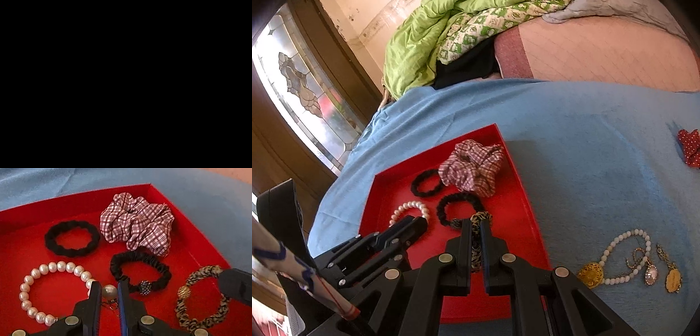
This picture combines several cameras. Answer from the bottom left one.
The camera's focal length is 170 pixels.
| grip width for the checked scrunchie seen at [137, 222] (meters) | 0.079 |
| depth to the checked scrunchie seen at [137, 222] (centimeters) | 17.4 |
